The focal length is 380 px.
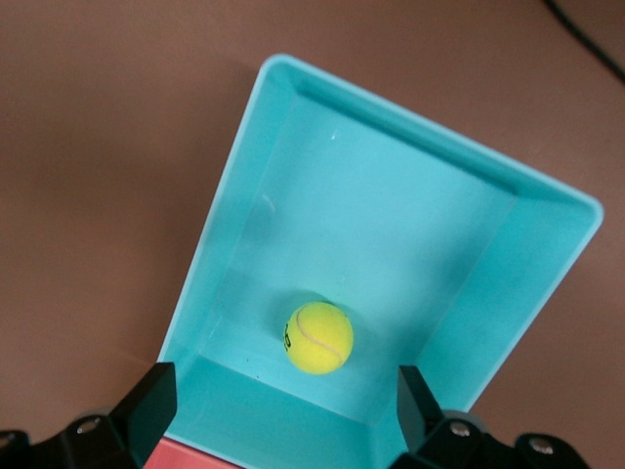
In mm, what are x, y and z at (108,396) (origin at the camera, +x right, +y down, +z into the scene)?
(-242, 187, 439)

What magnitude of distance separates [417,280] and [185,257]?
23.3 centimetres

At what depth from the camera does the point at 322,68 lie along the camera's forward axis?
323 mm

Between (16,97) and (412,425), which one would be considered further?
(16,97)

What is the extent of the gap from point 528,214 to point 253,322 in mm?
280

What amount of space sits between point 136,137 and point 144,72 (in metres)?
0.06

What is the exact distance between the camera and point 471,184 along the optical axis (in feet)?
1.11

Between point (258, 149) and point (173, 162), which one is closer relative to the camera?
point (258, 149)

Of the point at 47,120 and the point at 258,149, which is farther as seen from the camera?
the point at 47,120

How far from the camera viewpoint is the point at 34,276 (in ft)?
1.31

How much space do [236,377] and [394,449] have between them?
0.575 feet

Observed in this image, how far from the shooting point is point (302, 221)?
0.36 m

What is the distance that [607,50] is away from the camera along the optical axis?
0.30 meters

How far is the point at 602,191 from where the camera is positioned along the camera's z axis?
0.33 metres

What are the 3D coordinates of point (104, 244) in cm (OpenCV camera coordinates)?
(-21.5, 0.9, 38.5)

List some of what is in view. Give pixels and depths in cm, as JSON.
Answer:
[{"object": "ball", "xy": [319, 338], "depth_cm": 32.9}, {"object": "blue bin", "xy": [391, 225], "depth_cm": 35.6}]

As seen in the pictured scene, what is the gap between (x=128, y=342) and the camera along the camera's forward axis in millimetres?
416

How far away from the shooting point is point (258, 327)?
0.40 m
